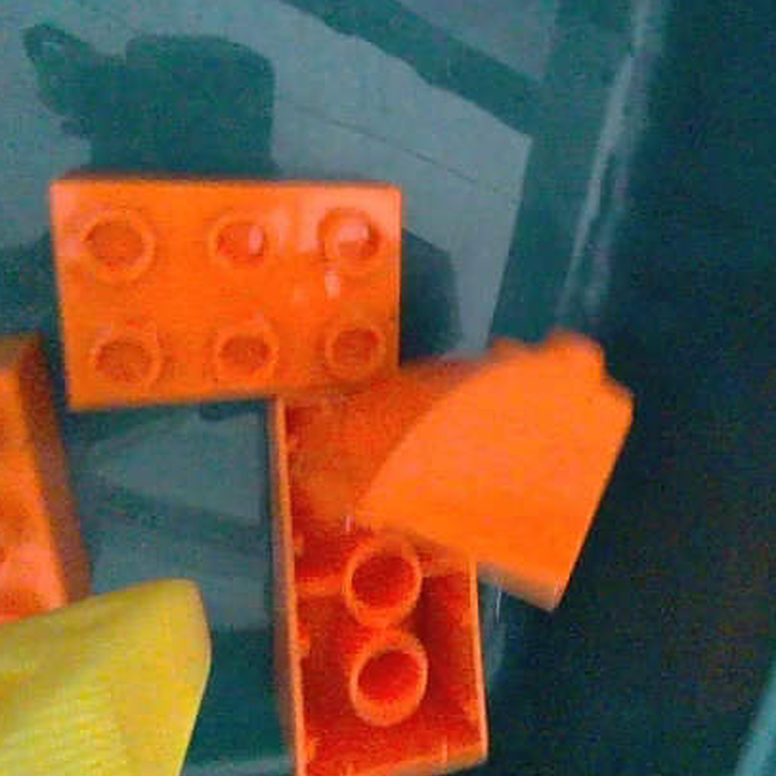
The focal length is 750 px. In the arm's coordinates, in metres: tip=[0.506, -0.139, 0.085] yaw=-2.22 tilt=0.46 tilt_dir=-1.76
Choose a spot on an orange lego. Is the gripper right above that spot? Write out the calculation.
Orange lego: pixel (199, 289)
Where the gripper would land: (468, 570)
Gap right in the picture: about -0.029 m
Gap up in the picture: about 0.037 m
Picture right, in the arm's axes = (cos(yaw), sin(yaw)) = (cos(-2.22), sin(-2.22)) = (-0.605, -0.797)
Picture up, in the arm's axes = (-sin(yaw), cos(yaw)) = (0.797, -0.605)
Move = gap right * picture right + gap up * picture up = -0.029 * (-0.605, -0.797) + 0.037 * (0.797, -0.605) = (0.047, 0.001) m
New position = tip + move = (0.506, -0.139) + (0.047, 0.001) = (0.553, -0.138) m
Length of the move = sqrt(0.047^2 + 0.001^2) = 0.047 m
Lined up (within 0.02 m)? 0.047 >= 0.02, so no
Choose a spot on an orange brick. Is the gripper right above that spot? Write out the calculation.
Orange brick: pixel (379, 656)
Where the gripper would land: (468, 570)
Gap right in the picture: about -0.007 m
Gap up in the picture: about -0.028 m
Picture right, in the arm's axes = (cos(yaw), sin(yaw)) = (cos(-2.22), sin(-2.22)) = (-0.605, -0.797)
Picture up, in the arm's axes = (-sin(yaw), cos(yaw)) = (0.797, -0.605)
Move = gap right * picture right + gap up * picture up = -0.007 * (-0.605, -0.797) + (-0.028) * (0.797, -0.605) = (-0.018, 0.023) m
New position = tip + move = (0.506, -0.139) + (-0.018, 0.023) = (0.488, -0.116) m
Length of the move = sqrt((-0.018)^2 + 0.023^2) = 0.029 m
Lined up (within 0.02 m)? 0.029 >= 0.02, so no
